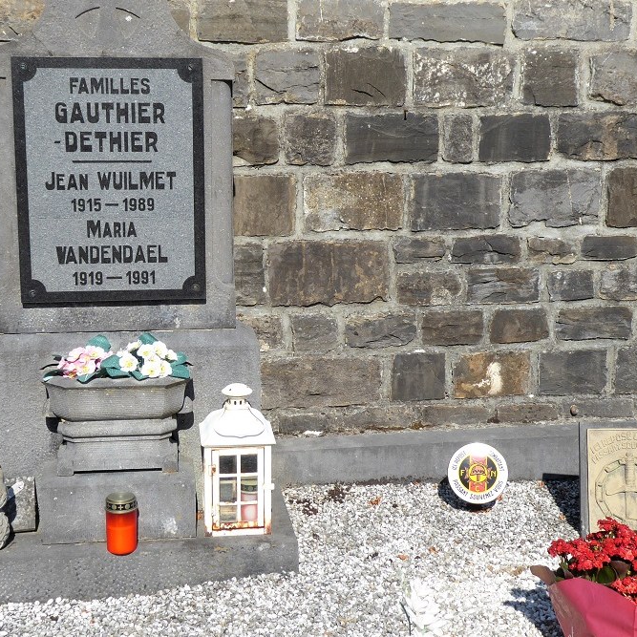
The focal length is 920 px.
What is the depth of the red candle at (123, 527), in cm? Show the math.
Endpoints: (121, 491), (121, 556)
Real size ≈ 24.5 cm
Size in the image = 556 - 491 = 65 px
Depth = focal length * real size / size in the image = 920 * 24.5 / 65 = 346.8 cm
